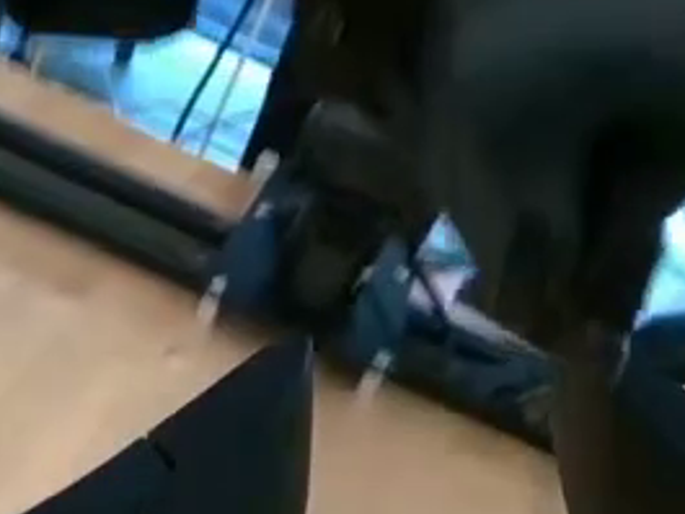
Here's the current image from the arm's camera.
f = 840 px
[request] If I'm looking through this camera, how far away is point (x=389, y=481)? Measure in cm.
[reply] ~45.1 centimeters
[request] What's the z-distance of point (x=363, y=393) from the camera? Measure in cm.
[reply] ~50.3 centimeters
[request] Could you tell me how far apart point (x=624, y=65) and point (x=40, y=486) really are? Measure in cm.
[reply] ~34.2 centimeters
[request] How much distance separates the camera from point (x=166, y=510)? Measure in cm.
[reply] ~6.3 centimeters
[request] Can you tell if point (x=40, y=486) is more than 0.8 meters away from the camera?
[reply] Nope
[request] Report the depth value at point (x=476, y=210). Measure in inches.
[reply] ~3.3 inches
